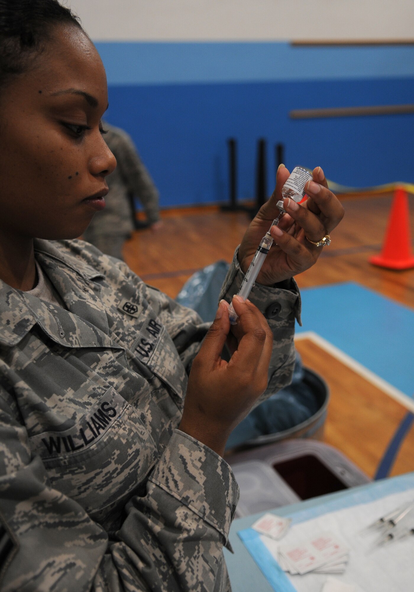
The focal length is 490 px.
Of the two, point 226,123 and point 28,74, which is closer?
point 28,74

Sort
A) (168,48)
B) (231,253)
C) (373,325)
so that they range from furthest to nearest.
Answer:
(168,48) > (231,253) > (373,325)

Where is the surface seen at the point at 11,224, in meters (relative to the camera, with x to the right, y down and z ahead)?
(-0.25, -0.09, 0.63)

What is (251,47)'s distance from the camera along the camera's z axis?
5.99 meters

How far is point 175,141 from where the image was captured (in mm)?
6152

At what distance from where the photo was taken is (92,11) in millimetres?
5172

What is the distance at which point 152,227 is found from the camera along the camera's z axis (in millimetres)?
3445

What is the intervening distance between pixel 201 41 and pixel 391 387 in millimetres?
4906

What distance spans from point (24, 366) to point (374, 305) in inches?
123

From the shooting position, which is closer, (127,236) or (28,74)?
(28,74)

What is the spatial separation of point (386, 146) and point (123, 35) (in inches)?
152

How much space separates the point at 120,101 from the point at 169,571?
19.2 feet

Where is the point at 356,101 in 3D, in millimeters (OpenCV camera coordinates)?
(2029, -2642, 6688)

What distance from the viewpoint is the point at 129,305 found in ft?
2.72

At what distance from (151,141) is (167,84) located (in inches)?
27.0

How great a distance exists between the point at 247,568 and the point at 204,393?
1.41 feet

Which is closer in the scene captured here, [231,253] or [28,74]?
[28,74]

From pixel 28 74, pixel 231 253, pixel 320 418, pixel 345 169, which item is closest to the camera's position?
pixel 28 74

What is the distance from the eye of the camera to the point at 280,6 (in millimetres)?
5883

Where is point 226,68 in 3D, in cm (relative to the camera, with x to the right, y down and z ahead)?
(24, -278, 605)

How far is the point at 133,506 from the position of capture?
2.08 ft

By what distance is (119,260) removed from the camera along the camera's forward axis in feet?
3.09

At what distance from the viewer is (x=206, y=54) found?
19.3 feet
